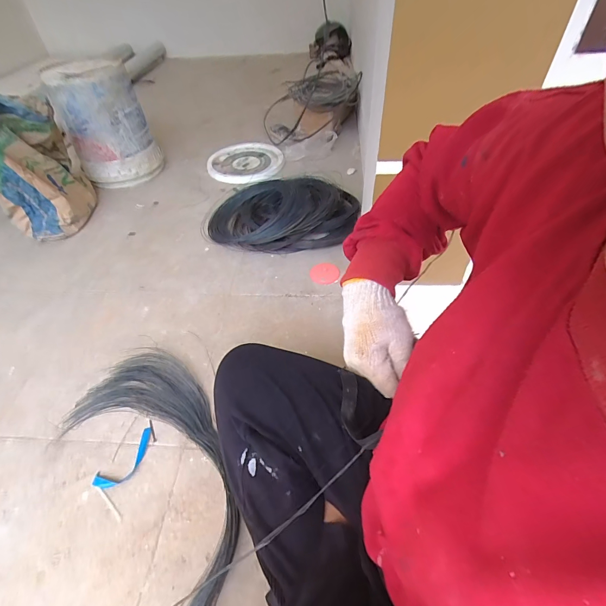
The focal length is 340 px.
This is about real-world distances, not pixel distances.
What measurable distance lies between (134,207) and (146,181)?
0.524 ft

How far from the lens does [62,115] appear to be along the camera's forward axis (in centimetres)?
99.9

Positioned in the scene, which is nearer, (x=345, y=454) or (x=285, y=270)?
(x=345, y=454)

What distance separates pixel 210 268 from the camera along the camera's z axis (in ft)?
3.044

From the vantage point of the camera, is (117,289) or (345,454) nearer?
(345,454)

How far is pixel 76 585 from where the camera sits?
499 millimetres

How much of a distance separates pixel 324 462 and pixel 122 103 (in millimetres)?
1083

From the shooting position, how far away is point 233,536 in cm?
51.5

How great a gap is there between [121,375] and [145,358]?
0.181 feet

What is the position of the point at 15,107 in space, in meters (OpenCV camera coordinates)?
(-0.673, -0.458, 0.796)

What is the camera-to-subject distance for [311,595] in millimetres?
382

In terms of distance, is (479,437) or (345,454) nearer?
(479,437)

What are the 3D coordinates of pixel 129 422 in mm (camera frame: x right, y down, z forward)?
(-334, 231, 655)

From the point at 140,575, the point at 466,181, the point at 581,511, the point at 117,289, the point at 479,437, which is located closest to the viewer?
the point at 581,511

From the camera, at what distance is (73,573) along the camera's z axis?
1.669 ft

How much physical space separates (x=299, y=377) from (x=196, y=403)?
0.290 meters

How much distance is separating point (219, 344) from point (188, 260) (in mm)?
310

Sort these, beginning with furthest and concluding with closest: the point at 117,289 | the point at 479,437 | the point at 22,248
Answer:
the point at 22,248 → the point at 117,289 → the point at 479,437

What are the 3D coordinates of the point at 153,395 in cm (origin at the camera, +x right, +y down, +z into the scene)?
(-30.1, 18.5, 68.4)

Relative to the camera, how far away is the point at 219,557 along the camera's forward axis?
0.503m

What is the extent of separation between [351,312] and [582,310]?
215 millimetres

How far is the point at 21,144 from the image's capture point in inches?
33.60

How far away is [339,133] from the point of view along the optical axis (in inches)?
57.83
